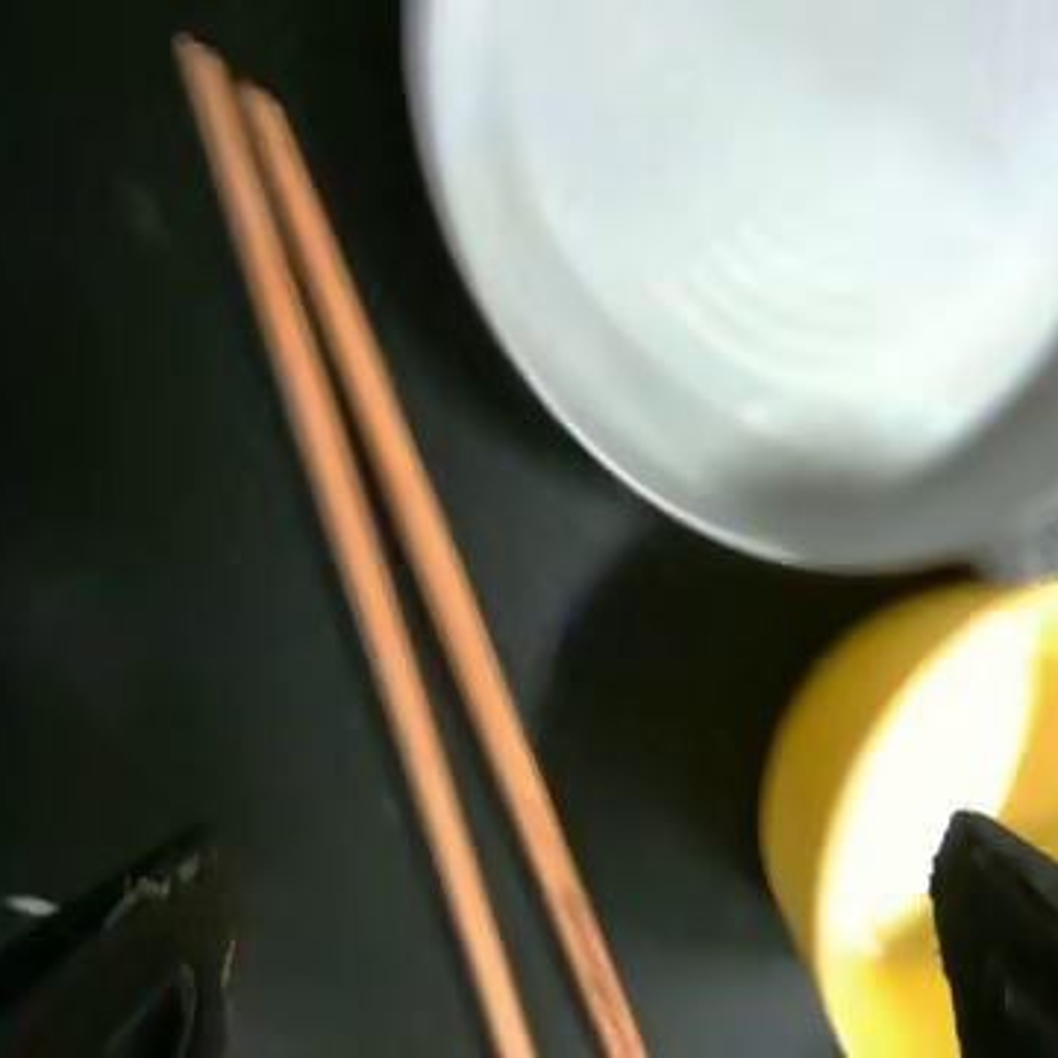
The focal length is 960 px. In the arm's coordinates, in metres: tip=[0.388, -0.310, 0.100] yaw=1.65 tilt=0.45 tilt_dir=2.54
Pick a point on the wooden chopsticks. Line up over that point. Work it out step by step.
Wooden chopsticks: at (380, 598)
Where the gripper would land: (447, 647)
Offset right in the picture: about -0.012 m
Offset up in the picture: about 0.010 m
Picture right, in the arm's axes = (cos(yaw), sin(yaw)) = (cos(1.65), sin(1.65)) = (-0.079, 0.997)
Picture up, in the arm's axes = (-sin(yaw), cos(yaw)) = (-0.997, -0.079)
Move = offset right * picture right + offset up * picture up = -0.012 * (-0.079, 0.997) + 0.010 * (-0.997, -0.079) = (-0.009, -0.013) m
New position = tip + move = (0.388, -0.310) + (-0.009, -0.013) = (0.379, -0.323) m
Distance to move = sqrt((-0.009)^2 + (-0.013)^2) = 0.016 m
Already lined up (within 0.02 m)? 0.016 < 0.02, so yes
